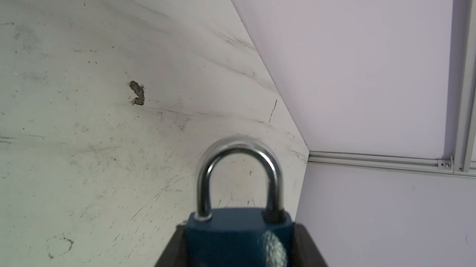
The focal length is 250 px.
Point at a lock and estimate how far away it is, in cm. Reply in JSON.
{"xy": [239, 240], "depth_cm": 8.3}
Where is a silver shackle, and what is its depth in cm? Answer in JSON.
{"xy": [236, 144], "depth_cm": 8.8}
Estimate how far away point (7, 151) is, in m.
0.218
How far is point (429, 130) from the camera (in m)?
0.603
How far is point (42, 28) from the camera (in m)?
0.243
